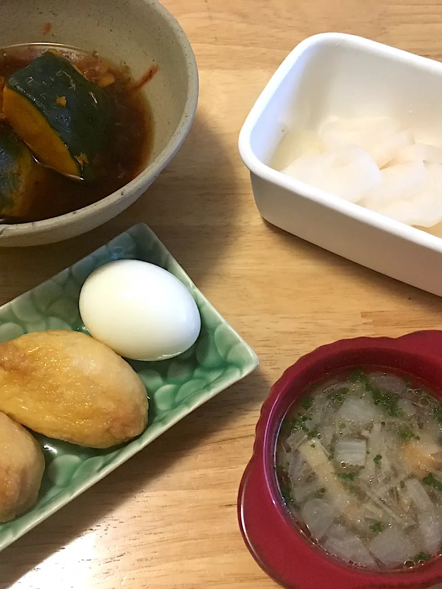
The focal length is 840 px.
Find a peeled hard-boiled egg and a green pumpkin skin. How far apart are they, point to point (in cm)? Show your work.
Peeled hard-boiled egg: at (140, 310), depth ≈ 36.8 cm
Green pumpkin skin: at (69, 116), depth ≈ 38.1 cm
Offset across the image ≈ 9.4 cm
Depth offset = 38.1 - 36.8 = 1.3 cm
Total distance = √(offset across the image² + depth offset²) = √(9.4² + 1.3²) = 9.5 cm
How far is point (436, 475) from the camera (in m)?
0.347
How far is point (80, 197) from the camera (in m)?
0.402
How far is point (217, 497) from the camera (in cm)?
36.4
